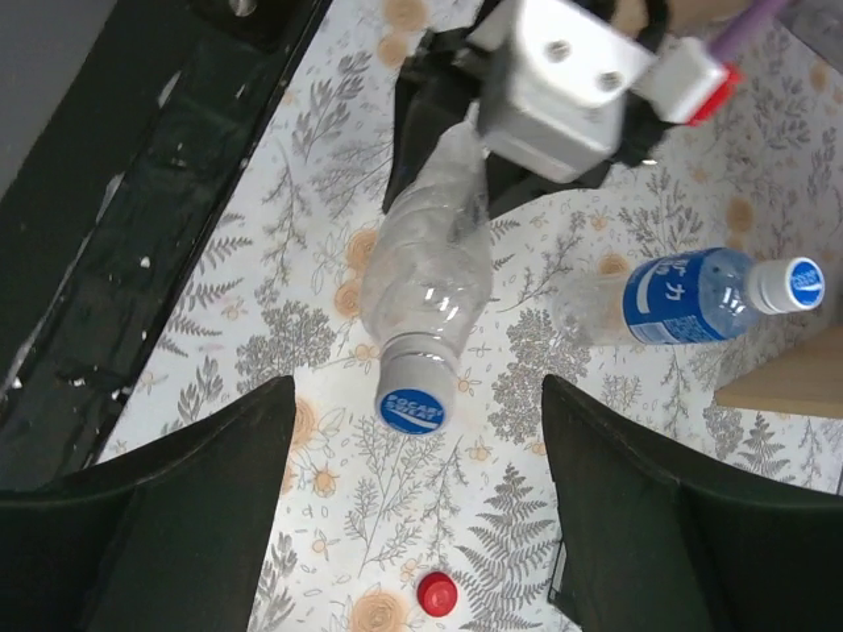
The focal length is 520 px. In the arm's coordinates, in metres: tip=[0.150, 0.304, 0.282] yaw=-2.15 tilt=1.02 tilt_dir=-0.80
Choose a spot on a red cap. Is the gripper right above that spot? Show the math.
Red cap: pixel (437, 589)
Where the gripper would land: (381, 385)
Error right in the picture ~ 0.107 m
Error up in the picture ~ -0.165 m
Picture right, in the arm's axes = (cos(yaw), sin(yaw)) = (cos(-2.15), sin(-2.15)) = (-0.547, -0.837)
Picture up, in the arm's axes = (-sin(yaw), cos(yaw)) = (0.837, -0.547)
Move = error right * picture right + error up * picture up = 0.107 * (-0.547, -0.837) + (-0.165) * (0.837, -0.547) = (-0.197, 0.001) m
New position = tip + move = (0.150, 0.304) + (-0.197, 0.001) = (-0.047, 0.305) m
Distance to move = sqrt((-0.197)**2 + 0.001**2) = 0.197 m
Lined up (within 0.02 m)? 0.197 >= 0.02, so no
